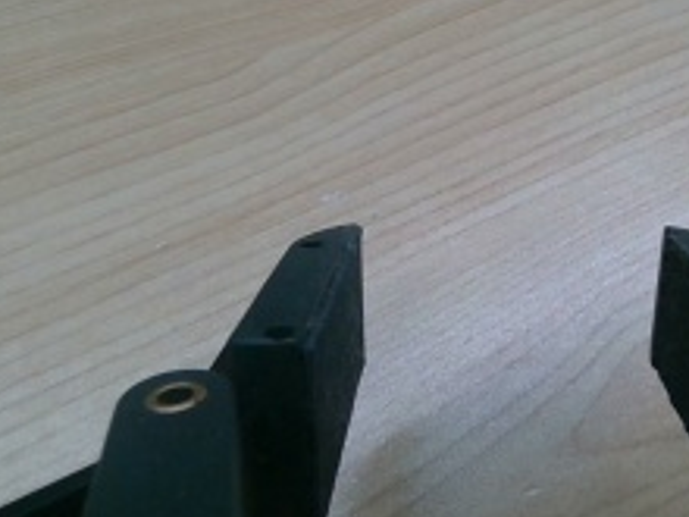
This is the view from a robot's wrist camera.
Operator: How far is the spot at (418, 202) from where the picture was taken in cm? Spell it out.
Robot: fifteen centimetres
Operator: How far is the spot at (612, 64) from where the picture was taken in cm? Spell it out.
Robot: seventeen centimetres
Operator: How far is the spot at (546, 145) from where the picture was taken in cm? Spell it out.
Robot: sixteen centimetres
